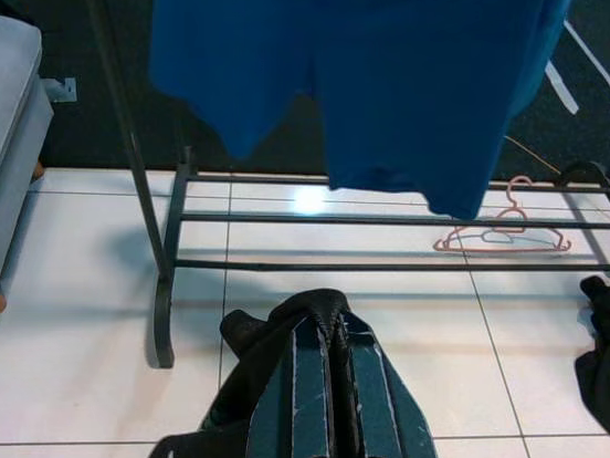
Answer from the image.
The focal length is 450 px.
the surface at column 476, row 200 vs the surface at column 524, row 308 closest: The surface at column 476, row 200
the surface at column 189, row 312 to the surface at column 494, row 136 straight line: 67.4 cm
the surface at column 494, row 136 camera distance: 41.2 cm
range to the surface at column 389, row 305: 96.3 cm
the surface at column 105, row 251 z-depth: 94.7 cm
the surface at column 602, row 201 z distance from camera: 124.5 cm
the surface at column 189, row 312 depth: 89.2 cm
